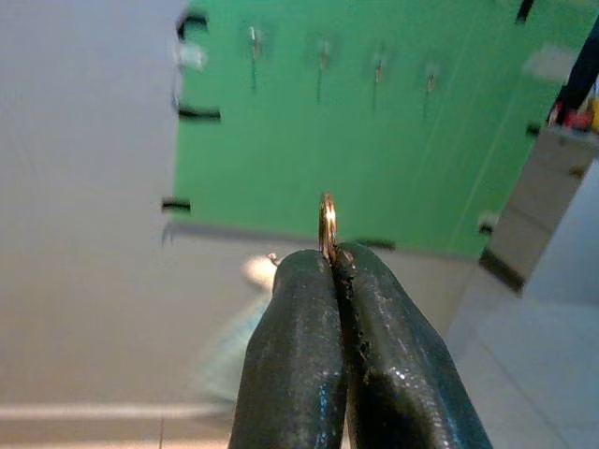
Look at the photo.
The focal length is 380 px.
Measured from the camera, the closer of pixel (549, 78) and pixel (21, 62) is pixel (21, 62).
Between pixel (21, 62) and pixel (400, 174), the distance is 579 mm.
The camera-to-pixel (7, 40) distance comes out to 491 mm.
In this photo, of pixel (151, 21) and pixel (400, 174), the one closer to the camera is pixel (151, 21).
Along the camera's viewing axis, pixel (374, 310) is 64 mm out.
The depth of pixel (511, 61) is 591 mm.
